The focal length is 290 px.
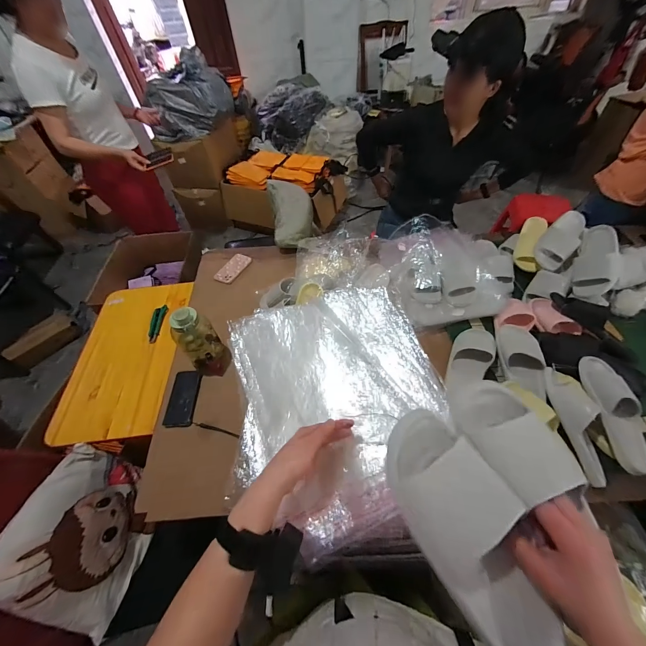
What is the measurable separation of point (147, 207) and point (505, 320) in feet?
6.700

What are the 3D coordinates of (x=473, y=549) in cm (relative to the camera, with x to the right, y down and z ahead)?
(17.0, 25.5, 32.5)

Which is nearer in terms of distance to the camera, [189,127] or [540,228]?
[540,228]

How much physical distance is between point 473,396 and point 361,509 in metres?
0.240

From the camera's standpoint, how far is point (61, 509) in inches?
27.64

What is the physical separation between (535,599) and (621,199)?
1864 mm

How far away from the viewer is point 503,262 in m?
1.086

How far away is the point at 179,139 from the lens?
2104 millimetres

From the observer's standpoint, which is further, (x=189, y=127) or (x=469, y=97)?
(x=189, y=127)

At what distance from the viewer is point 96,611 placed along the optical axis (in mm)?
720

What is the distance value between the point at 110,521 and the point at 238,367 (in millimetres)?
650

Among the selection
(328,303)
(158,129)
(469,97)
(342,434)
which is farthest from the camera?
(158,129)

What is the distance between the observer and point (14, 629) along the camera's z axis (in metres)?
0.598

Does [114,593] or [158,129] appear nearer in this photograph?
[114,593]

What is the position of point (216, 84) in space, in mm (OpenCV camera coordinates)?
(-761, -1710, 2071)

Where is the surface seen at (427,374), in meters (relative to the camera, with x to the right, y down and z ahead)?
(0.200, 0.099, 0.553)

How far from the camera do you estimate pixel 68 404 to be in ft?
2.899

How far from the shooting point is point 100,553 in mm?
740

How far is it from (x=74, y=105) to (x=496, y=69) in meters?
1.683

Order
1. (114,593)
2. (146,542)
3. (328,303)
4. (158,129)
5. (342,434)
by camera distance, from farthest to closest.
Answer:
1. (158,129)
2. (146,542)
3. (114,593)
4. (328,303)
5. (342,434)

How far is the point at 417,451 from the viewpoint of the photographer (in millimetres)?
355

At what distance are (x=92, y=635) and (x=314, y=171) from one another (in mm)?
2731

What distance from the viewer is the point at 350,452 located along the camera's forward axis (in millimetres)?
492
